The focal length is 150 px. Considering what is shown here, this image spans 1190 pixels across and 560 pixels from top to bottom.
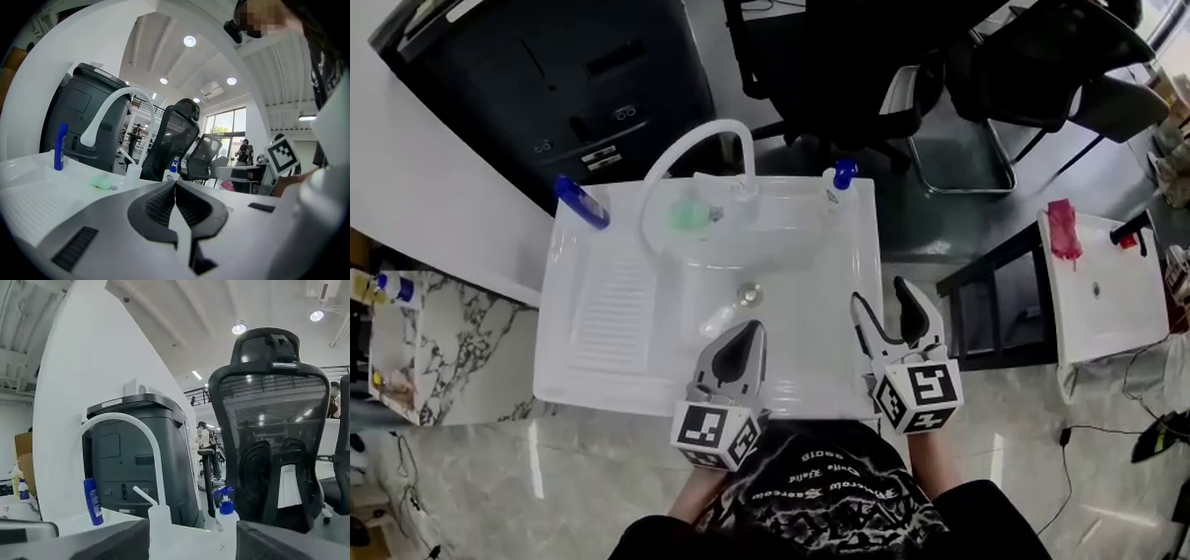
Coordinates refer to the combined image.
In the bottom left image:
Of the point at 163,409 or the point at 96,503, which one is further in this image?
the point at 163,409

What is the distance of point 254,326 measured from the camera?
4.556 meters

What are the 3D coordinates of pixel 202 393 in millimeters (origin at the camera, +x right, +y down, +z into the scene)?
(1222, -1194, 6684)

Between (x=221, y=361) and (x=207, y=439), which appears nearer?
(x=207, y=439)

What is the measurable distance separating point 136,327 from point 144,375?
112.8 centimetres

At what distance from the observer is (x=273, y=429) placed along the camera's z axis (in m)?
0.493

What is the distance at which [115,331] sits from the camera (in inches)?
84.81

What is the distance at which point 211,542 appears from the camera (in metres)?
0.281

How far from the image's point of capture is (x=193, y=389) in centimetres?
683.1

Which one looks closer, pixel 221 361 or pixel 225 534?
pixel 225 534

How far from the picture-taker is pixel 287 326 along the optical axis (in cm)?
408.8

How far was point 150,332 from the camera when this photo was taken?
505.2cm

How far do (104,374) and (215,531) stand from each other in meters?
1.927

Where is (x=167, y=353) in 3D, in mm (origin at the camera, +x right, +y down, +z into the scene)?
(-350, -2746, 6094)

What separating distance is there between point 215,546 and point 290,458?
1.311ft

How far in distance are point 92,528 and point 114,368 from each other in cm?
196.7

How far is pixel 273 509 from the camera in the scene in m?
0.395
